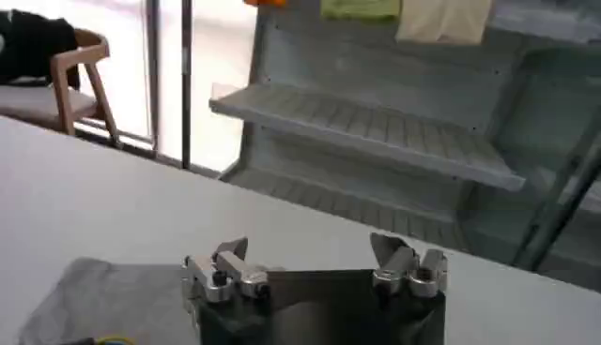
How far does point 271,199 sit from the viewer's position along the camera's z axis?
38.8cm

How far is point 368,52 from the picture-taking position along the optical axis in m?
1.101

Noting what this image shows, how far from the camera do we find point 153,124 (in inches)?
70.04

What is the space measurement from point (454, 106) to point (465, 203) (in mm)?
374

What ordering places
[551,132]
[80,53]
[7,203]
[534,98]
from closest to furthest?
1. [7,203]
2. [551,132]
3. [534,98]
4. [80,53]

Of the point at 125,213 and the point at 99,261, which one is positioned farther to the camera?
the point at 125,213

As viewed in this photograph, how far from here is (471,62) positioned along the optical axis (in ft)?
3.372

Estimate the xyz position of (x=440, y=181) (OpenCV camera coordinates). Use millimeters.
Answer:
(522, 11, 1184)

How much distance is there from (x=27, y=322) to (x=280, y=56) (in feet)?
3.746

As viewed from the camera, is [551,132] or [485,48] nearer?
[551,132]

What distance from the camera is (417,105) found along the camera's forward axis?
44.48 inches

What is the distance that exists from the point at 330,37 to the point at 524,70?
0.641 meters

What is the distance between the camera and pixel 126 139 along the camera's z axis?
75.46 inches

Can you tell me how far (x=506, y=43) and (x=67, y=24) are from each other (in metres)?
1.887

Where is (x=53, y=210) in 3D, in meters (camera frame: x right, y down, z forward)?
(-0.246, 0.031, 0.302)

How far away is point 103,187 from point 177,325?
214mm

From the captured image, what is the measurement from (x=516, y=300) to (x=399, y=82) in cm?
94.3

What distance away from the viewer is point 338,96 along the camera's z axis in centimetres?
119.1

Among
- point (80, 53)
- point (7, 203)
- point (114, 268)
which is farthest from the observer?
point (80, 53)

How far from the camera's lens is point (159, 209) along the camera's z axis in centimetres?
33.1

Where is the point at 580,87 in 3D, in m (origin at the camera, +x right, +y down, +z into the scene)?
(0.626, -0.205, 0.697)

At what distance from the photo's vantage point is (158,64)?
5.329ft

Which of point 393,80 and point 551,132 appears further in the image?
point 393,80
